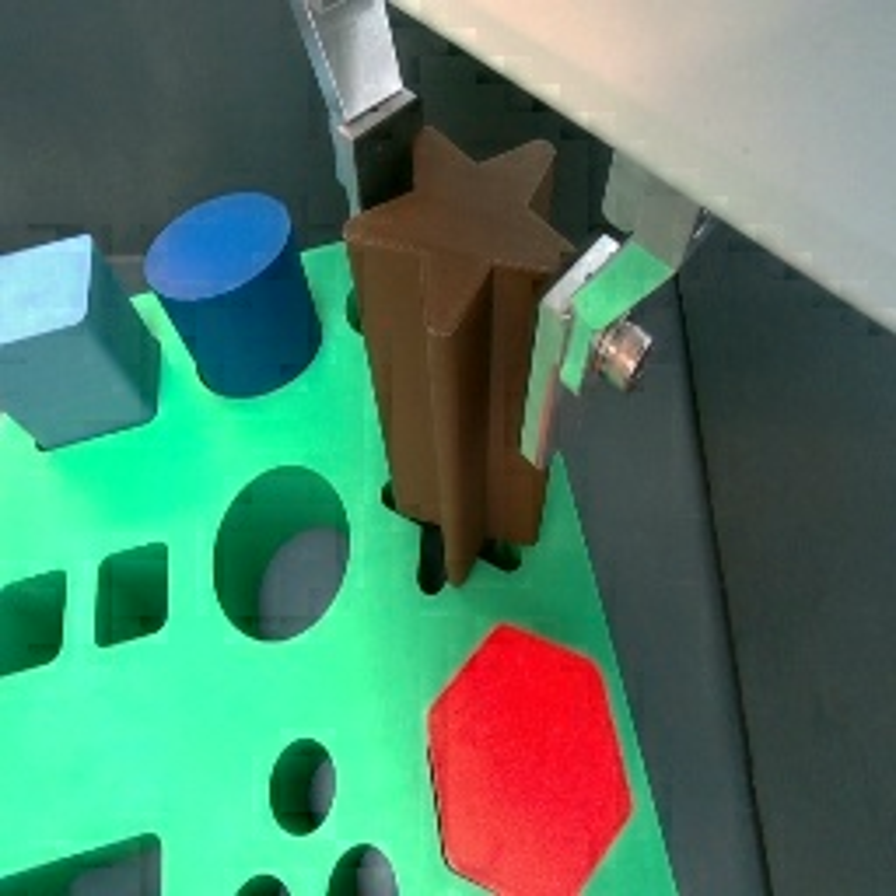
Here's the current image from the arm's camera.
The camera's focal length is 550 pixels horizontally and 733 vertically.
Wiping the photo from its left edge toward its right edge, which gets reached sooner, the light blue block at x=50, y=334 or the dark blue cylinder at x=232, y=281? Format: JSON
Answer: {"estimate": "the light blue block"}
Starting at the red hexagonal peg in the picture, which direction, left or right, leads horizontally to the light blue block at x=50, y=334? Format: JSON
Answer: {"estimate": "left"}
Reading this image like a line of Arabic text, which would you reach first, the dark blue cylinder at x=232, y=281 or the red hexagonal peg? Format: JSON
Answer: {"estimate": "the red hexagonal peg"}
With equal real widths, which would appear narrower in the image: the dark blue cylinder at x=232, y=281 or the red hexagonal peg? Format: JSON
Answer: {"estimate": "the dark blue cylinder"}
